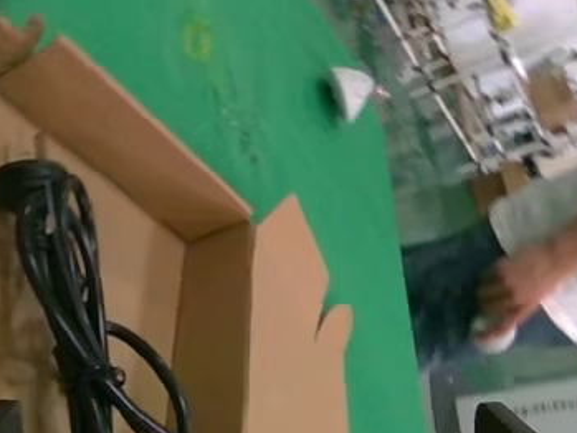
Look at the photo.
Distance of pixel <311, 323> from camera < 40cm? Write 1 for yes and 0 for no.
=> 0
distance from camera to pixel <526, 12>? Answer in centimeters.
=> approx. 536.9cm
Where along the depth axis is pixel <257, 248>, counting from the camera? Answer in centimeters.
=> approx. 41.6cm
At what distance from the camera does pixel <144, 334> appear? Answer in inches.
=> approx. 14.8in
